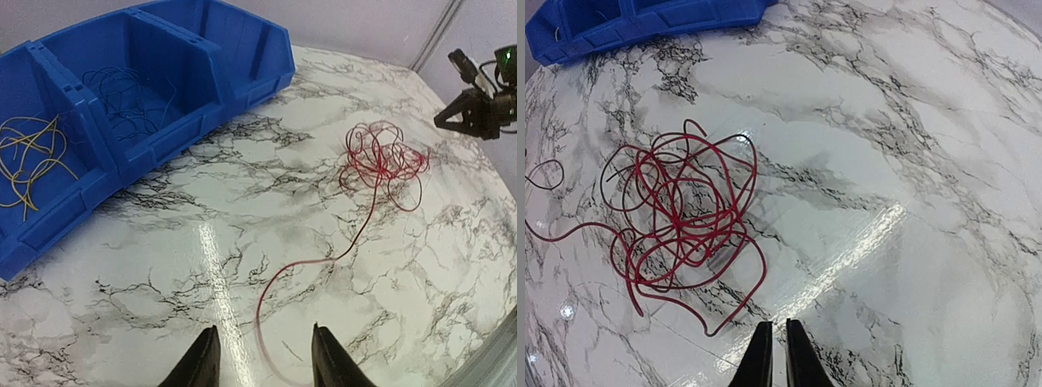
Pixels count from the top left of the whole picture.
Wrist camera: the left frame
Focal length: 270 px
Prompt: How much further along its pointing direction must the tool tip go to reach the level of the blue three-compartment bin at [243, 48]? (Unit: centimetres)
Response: 41.6 cm

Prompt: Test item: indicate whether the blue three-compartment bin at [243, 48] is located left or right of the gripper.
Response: left

